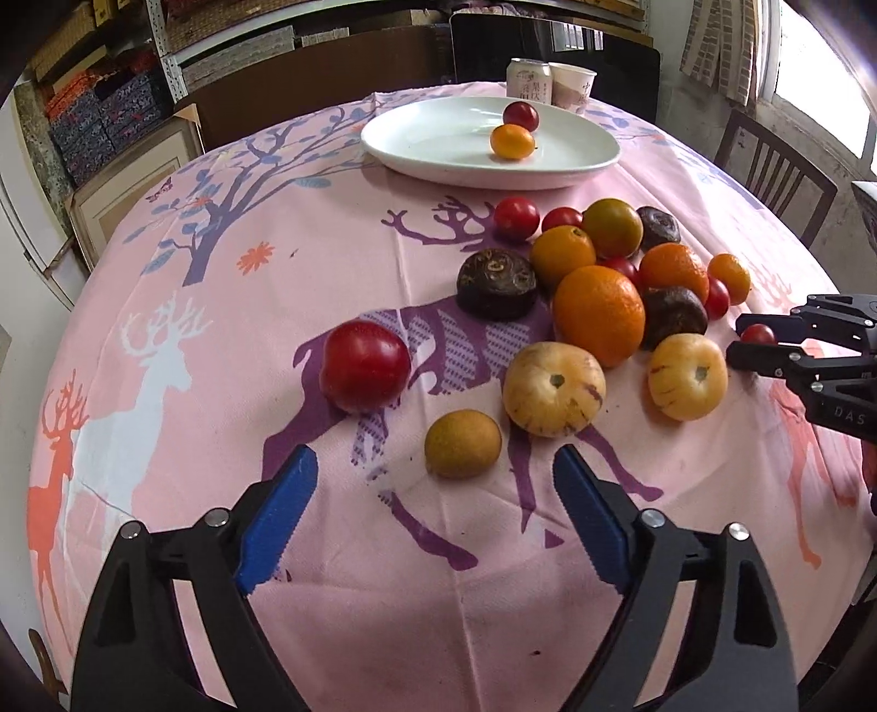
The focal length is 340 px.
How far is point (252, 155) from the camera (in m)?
0.365
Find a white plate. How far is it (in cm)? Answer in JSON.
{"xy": [433, 139], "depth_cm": 30.8}
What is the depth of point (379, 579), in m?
0.109
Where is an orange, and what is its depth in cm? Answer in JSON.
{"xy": [598, 310], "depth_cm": 12.7}
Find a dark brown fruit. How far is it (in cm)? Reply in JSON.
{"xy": [494, 282], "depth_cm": 16.1}
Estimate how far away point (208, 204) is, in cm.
29.4
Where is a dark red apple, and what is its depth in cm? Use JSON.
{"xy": [366, 362], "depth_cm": 12.7}
